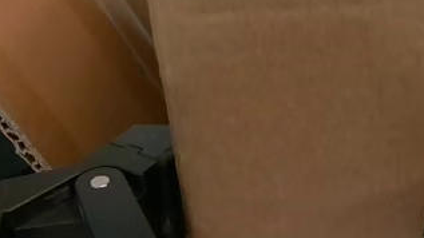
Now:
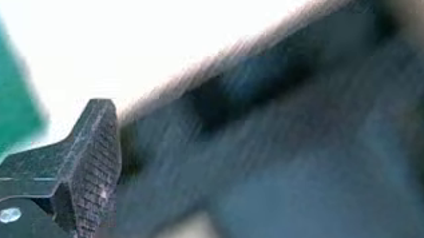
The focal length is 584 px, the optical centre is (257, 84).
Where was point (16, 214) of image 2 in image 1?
on the gripper
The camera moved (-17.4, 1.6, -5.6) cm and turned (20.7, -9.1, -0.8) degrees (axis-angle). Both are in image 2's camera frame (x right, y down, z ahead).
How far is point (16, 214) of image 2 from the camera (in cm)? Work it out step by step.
In image 1: it moves with the camera, so can't triangulate
Estimated depth ~ 10.7 cm
